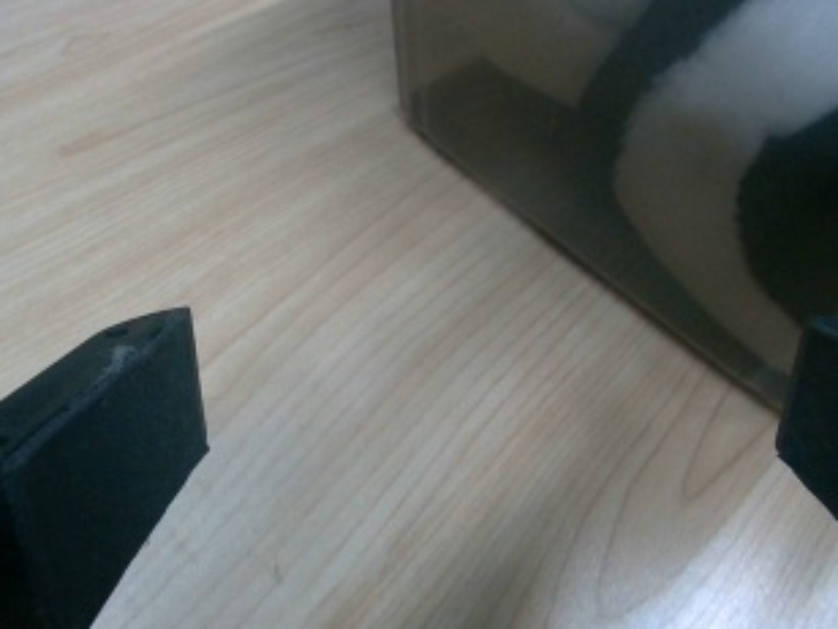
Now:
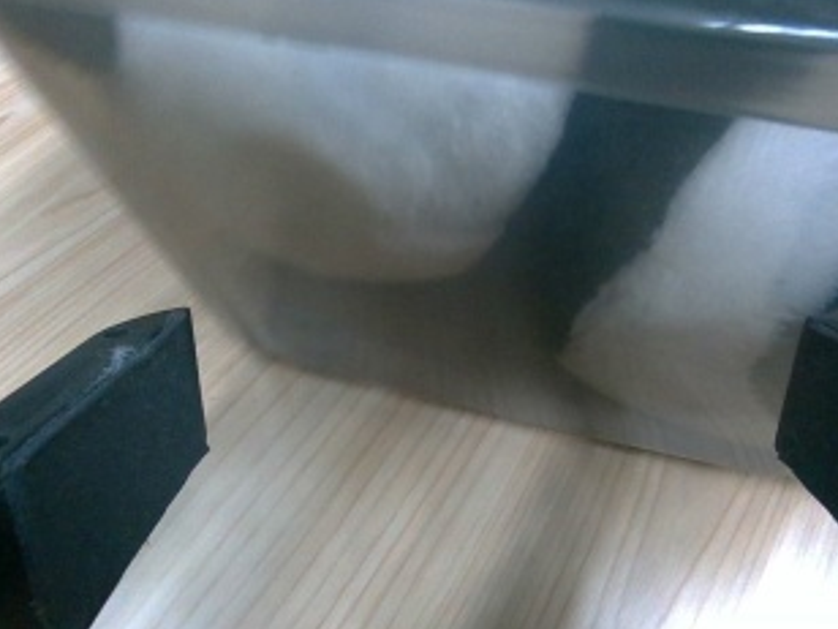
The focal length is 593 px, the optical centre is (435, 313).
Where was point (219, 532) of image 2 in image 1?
[465, 245]
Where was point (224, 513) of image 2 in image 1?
[468, 235]
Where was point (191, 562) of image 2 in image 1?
[446, 259]
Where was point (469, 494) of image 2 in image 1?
hidden
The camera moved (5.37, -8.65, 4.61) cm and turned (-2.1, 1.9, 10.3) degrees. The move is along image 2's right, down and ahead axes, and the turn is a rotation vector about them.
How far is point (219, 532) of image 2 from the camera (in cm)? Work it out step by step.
Match in image 1: (465, 245)
Lens distortion: small
With the camera's turn undone = (465, 245) rotated by (2.1, -1.9, -10.3) degrees = (431, 221)
Shift in y = 221 - 532 = -311 px
Pixels from centre = 221 - 313 = -92 px
Depth = (focal length * move down - pixels from centre * move ahead) / shift = (593 * (-8.65) - (-92) * 4.61) / (-311) = (-5129.45 - (-424.12)) / (-311) = -4705.33 / (-311) = 15.1 cm
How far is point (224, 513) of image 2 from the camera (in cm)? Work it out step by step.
Match in image 1: (468, 235)
Lens distortion: small
With the camera's turn undone = (468, 235) rotated by (2.1, -1.9, -10.3) degrees = (432, 210)
Shift in y = 210 - 513 = -303 px
Pixels from centre = 210 - 313 = -103 px
Depth = (focal length * move down - pixels from centre * move ahead) / shift = (593 * (-8.65) - (-103) * 4.61) / (-303) = (-5129.45 - (-474.83)) / (-303) = -4654.62 / (-303) = 15.4 cm
